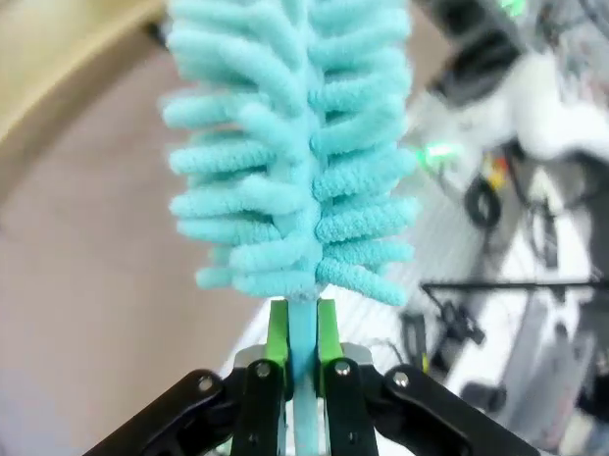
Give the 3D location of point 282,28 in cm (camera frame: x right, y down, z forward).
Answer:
(-0.6, -5.5, 8.8)

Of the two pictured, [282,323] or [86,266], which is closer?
[282,323]

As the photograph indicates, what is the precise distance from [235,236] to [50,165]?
533mm

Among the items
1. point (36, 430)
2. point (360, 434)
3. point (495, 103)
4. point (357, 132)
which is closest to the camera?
point (360, 434)

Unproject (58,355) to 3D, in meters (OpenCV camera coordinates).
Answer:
(-0.384, 0.198, 0.437)

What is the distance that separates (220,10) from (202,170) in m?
0.052

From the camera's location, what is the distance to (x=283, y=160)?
104 mm

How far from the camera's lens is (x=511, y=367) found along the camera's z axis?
0.842 meters

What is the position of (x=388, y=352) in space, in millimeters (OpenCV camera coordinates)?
(209, 306, 824)

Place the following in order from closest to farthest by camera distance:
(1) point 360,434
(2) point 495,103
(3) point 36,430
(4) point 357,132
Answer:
(1) point 360,434 < (4) point 357,132 < (3) point 36,430 < (2) point 495,103

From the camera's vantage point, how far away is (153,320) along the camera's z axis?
525 mm

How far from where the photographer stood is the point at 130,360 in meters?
0.497

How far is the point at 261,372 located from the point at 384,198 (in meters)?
0.067

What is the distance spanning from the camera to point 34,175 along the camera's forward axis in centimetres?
45.0

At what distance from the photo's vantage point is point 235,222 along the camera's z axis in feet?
0.375

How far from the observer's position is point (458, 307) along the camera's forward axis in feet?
2.883

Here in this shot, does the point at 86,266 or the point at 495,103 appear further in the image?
the point at 495,103

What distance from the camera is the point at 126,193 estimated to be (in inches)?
20.72

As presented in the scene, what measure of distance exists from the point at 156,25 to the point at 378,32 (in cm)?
65.6

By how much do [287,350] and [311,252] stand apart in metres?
0.035

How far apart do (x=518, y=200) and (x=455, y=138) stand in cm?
38.6

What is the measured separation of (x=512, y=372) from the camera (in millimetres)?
838
